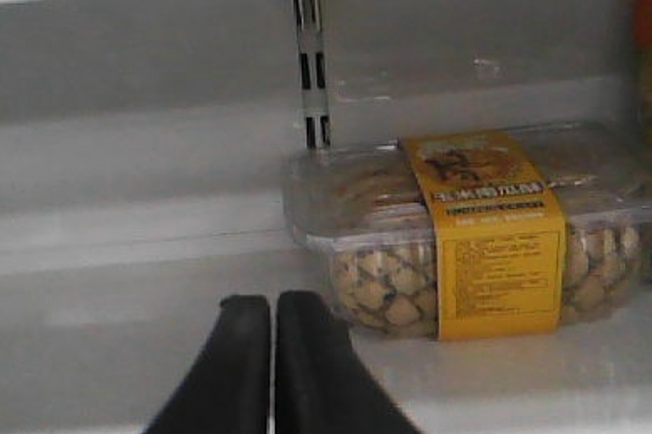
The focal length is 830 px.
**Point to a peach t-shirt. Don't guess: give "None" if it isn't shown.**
None

